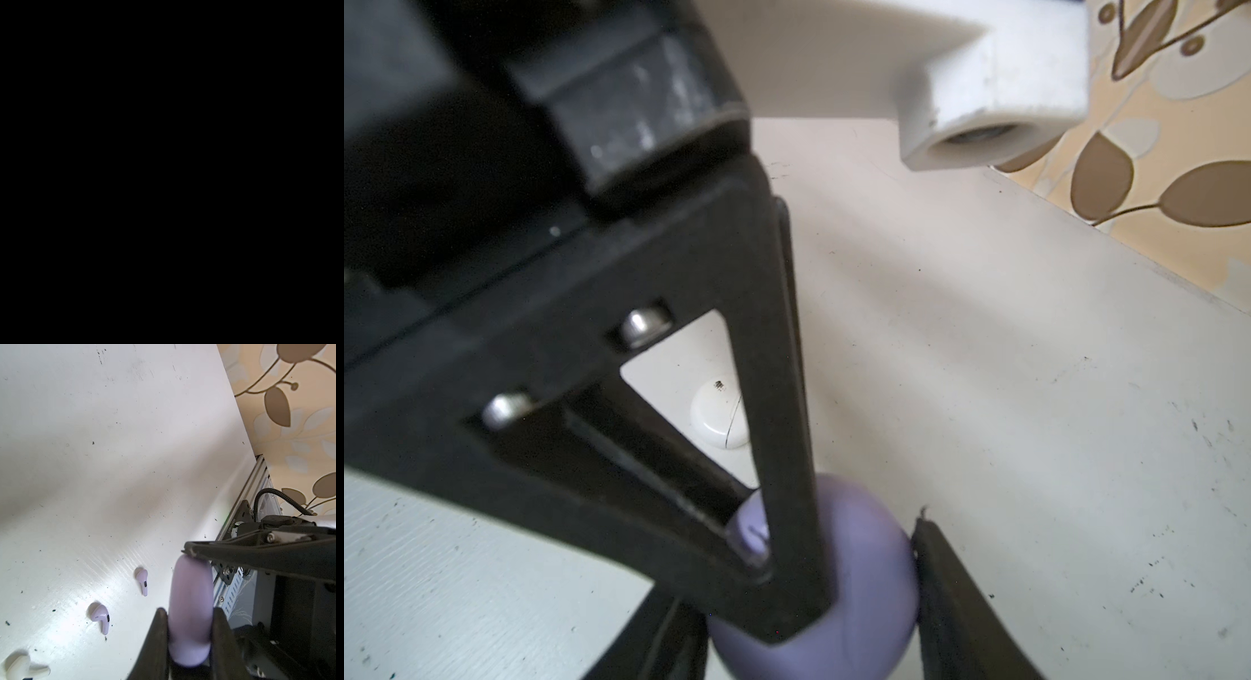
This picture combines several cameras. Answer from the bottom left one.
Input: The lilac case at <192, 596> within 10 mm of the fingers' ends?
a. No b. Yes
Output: a
